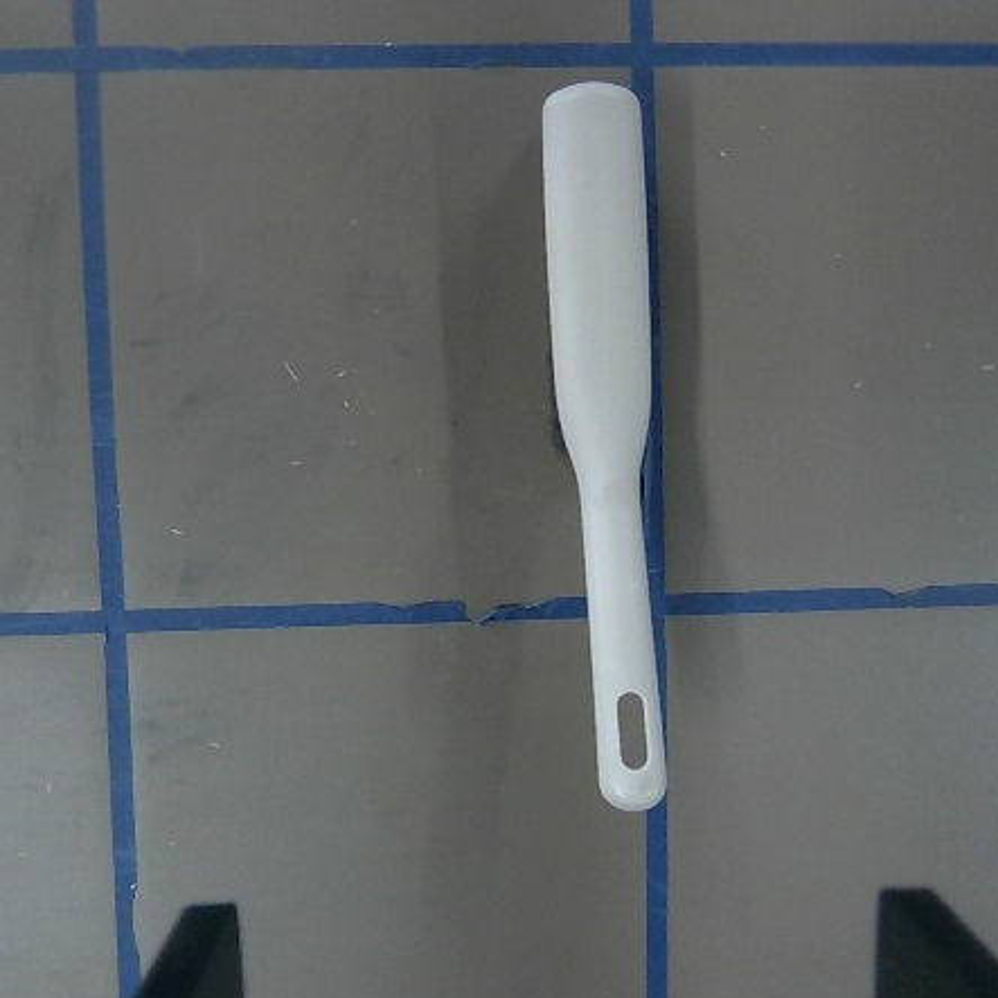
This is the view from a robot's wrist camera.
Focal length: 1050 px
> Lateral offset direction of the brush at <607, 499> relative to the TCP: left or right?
right
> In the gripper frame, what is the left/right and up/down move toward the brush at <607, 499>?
right: 37 mm and up: 50 mm
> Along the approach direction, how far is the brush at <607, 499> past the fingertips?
250 mm
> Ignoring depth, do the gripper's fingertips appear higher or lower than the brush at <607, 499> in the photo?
lower
